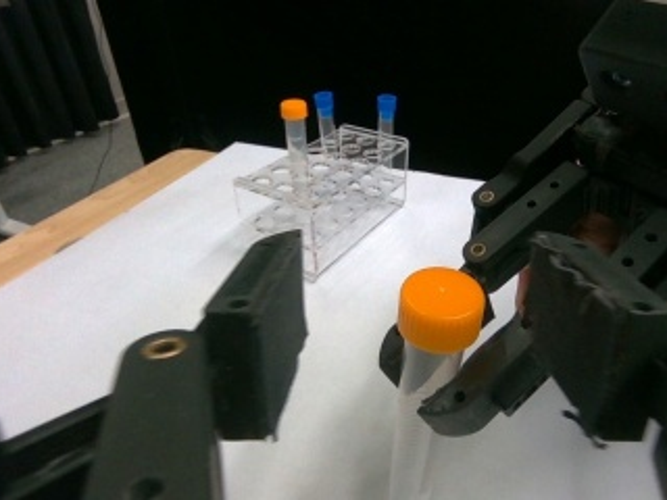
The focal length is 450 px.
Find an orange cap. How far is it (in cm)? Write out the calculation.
Position in the image: (440, 294)
Endpoints: (437, 353), (445, 270)
Size in pixels = sqrt((445 - 437)^2 + (353 - 270)^2) = 83 px
Actual size ≈ 2.1 cm
Depth = focal length * actual size / size in pixels = 450 * 2.1 / 83 = 11.4 cm
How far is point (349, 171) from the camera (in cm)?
39.5
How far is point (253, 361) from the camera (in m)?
0.078
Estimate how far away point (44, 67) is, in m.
1.999
